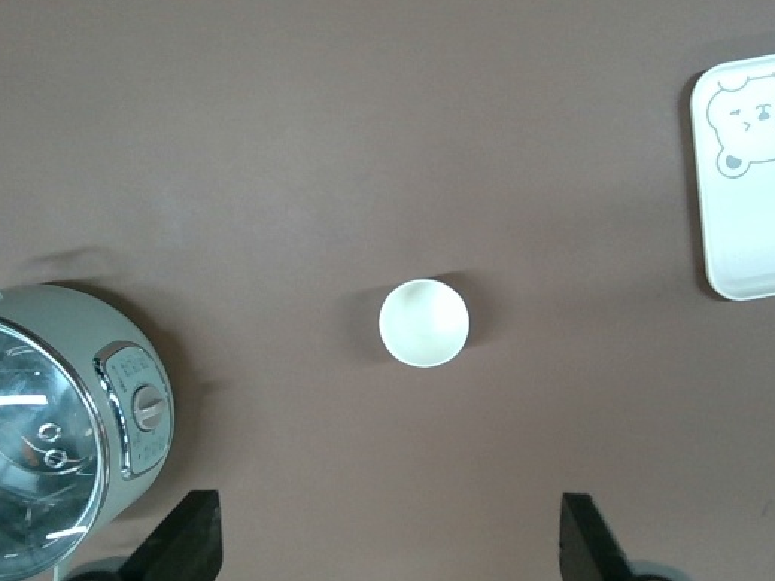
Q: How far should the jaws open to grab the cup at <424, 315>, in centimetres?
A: 7.9 cm
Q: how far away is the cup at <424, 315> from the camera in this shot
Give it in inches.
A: The cup at <424, 315> sits about 20.5 in away.
